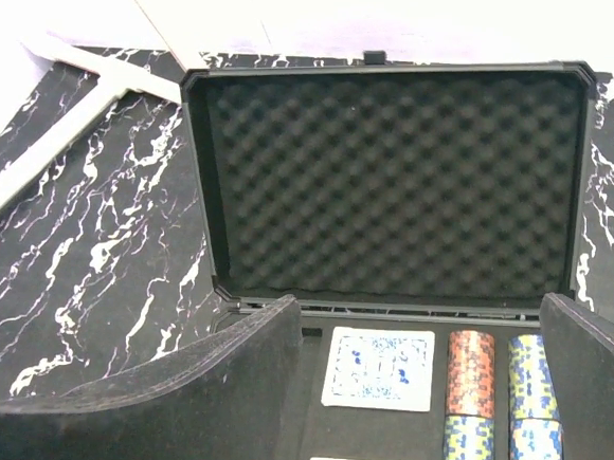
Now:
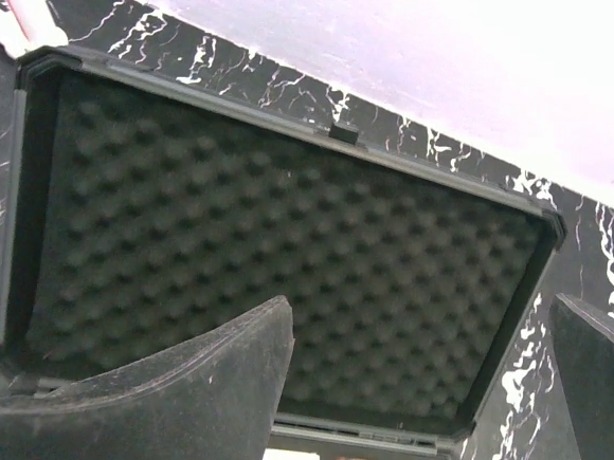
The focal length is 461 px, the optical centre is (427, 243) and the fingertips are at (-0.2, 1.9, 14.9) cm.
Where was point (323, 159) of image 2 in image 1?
[373, 87]
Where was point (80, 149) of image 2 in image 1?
[226, 134]
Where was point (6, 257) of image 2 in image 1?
[205, 221]
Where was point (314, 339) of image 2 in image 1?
[412, 241]
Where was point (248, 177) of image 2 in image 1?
[327, 119]
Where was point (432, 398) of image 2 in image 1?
[531, 278]
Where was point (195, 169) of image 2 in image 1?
[293, 126]
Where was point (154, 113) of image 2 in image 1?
[258, 94]
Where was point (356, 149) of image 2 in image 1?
[387, 67]
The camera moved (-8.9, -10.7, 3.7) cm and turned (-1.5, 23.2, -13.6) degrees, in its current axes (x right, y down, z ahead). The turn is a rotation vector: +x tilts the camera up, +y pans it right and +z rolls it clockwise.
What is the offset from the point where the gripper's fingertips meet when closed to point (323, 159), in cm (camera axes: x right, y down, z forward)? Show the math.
In image 1: (373, 87)
Lens distortion: small
Without the rotation = (373, 87) rotated by (1.5, -23.2, 13.6) degrees = (211, 19)
Parallax in y = 19 − 159 = -140 px
Pixels from centre = 19 − 243 = -224 px
Depth = (focal length × move down − pixels from centre × move ahead) ÷ parallax = (461 × (-10.7) − (-224) × 3.7) ÷ (-140) = (-4932.7 − (-828.8)) ÷ (-140) = -4103.9 ÷ (-140) = 29.3 cm
Right of the camera = (x − centre x) × depth ÷ focal length = (323 − 427) × 29.3 ÷ 461 = -6.6 cm
Down from the camera = (y − centre y) × depth ÷ focal length = (159 − 243) × 29.3 ÷ 461 = -5.3 cm
Offset = (right, down, depth) − fingertips = (-6.6, -5.3, 29.3) − (-0.2, 1.9, 14.9) = (-6.4, -7.2, 14.4) cm
If I closed now, would that point be between the fingertips? no
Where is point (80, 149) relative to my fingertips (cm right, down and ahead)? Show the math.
In image 1: (226, 134)
Lens distortion: small
Without the rotation = (226, 134) rotated by (1.5, -23.2, 13.6) degrees = (-14, -2)
Parallax in y = -2 − 149 = -151 px
Pixels from centre = -2 − 243 = -245 px
Depth = (focal length × move down − pixels from centre × move ahead) ÷ parallax = (461 × (-10.7) − (-245) × 3.7) ÷ (-151) = (-4932.7 − (-906.5)) ÷ (-151) = -4026.2 ÷ (-151) = 26.7 cm
Right of the camera ≈ -20.4 cm
Down from the camera ≈ -5.5 cm
Offset = (right, down, depth) − fingertips = (-20.4, -5.5, 26.7) − (-0.2, 1.9, 14.9) = (-20.2, -7.4, 11.8) cm
If I closed now, would that point be between the fingertips? no
